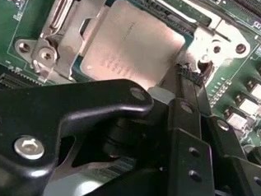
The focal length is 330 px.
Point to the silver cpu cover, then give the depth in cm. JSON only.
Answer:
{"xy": [72, 9], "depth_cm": 15.3}

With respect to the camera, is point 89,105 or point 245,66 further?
point 245,66

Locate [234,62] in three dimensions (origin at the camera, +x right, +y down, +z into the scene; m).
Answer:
(0.054, -0.019, 0.165)

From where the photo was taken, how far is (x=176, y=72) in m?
0.155

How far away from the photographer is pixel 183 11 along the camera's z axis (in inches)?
5.98

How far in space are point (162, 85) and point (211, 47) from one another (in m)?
0.030

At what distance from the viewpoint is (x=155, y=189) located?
82 millimetres

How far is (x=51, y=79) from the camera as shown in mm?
175

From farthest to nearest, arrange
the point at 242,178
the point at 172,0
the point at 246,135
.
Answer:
the point at 246,135
the point at 172,0
the point at 242,178

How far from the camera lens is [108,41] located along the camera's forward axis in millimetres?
157

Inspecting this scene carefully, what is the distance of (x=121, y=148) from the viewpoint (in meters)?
0.109

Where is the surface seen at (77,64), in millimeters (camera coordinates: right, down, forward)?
(-26, -17, 167)

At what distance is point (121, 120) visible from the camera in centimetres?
10.7

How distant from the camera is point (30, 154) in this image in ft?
0.237

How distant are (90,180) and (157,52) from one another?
3.94 inches

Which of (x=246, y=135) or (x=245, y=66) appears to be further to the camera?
(x=246, y=135)

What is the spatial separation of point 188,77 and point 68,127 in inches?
3.12
